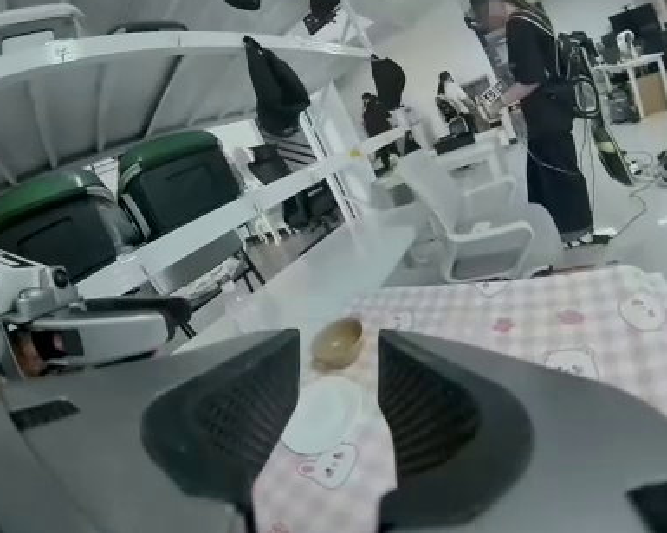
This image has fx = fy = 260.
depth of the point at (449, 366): 8cm
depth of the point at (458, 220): 107cm
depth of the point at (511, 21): 71cm
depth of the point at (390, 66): 97cm
